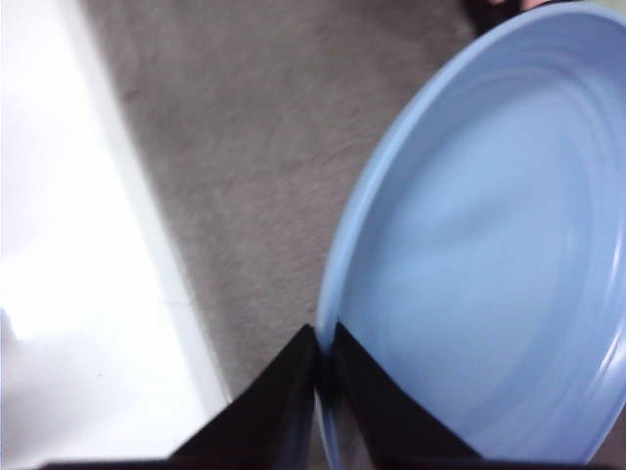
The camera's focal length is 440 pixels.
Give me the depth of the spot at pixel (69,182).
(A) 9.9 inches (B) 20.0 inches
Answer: A
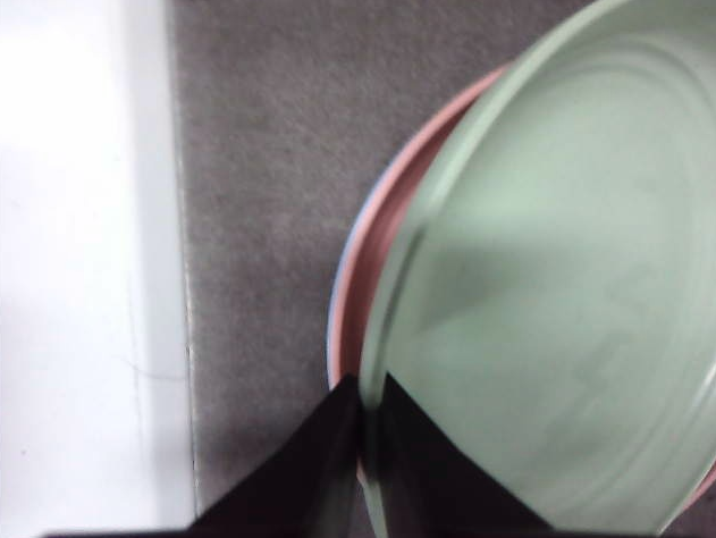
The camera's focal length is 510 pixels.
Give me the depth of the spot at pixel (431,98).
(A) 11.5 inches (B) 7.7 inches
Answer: B
